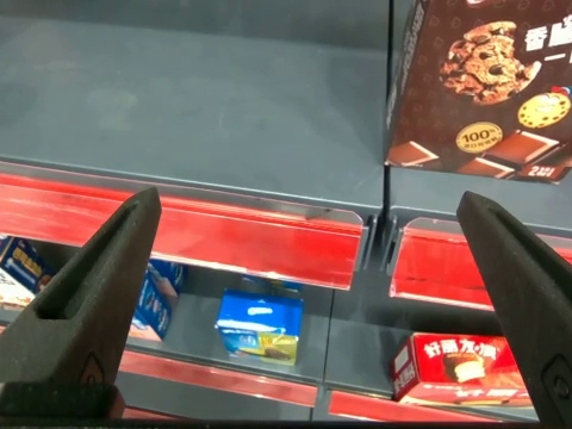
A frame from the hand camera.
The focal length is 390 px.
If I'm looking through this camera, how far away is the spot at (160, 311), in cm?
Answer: About 55.4 cm.
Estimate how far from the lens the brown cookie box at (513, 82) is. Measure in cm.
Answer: About 16.1 cm.
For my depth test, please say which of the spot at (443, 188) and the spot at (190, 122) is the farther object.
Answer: The spot at (190, 122).
